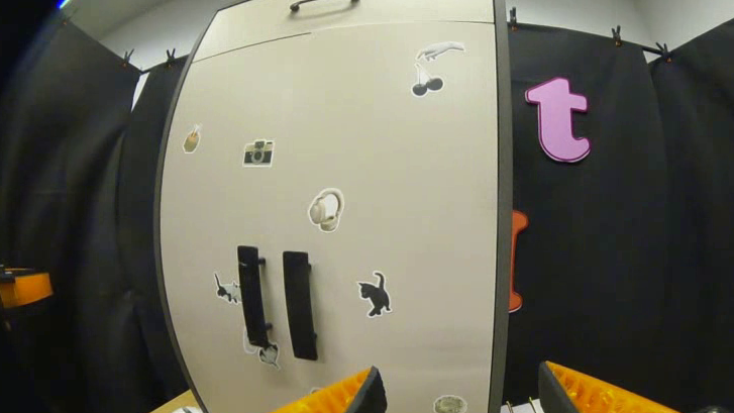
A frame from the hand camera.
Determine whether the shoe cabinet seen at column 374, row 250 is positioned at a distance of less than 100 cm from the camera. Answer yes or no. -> Yes.
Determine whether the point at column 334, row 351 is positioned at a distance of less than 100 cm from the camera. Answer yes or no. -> Yes.
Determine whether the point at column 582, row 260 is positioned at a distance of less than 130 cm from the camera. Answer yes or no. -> Yes.
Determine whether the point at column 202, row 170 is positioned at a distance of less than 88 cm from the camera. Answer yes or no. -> Yes.
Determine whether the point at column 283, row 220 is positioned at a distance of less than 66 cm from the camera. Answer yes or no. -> Yes.
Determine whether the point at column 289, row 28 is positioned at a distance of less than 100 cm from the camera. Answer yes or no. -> Yes.
